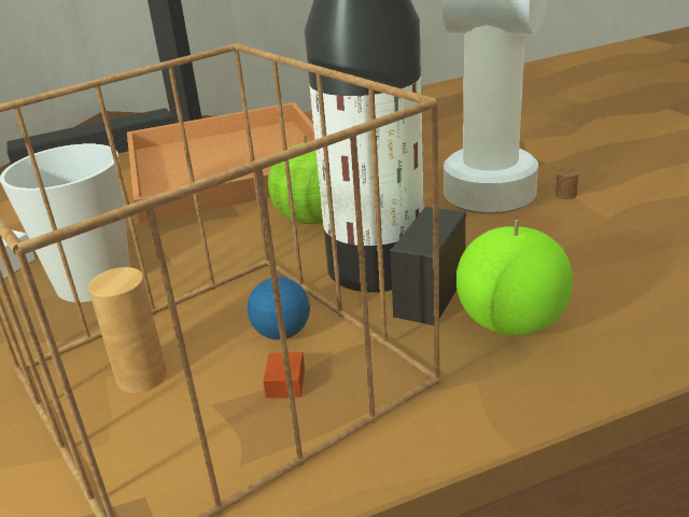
greater camera distance (the ball at (266, 308), the tray at (209, 156)): The tray
point (347, 212) distance from viewpoint: 50.3 centimetres
the block at (277, 375) observed depth: 43.3 centimetres
